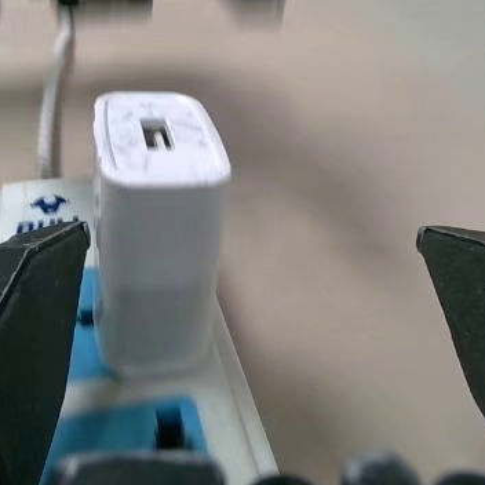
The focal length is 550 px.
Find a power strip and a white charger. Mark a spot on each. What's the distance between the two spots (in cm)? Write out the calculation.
Power strip: at (201, 408), depth: about 12.4 cm
White charger: at (161, 177), depth: about 10.2 cm
Difference in the image plane: about 5.3 cm
Depth difference = 12.4 - 10.2 = 2.2 cm
Total distance = sqrt(difference in the image plane^2 + depth difference^2) = sqrt(5.3^2 + 2.2^2) = 5.7 cm
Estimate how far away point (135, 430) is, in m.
0.118
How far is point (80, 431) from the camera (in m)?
0.116
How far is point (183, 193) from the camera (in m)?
0.106
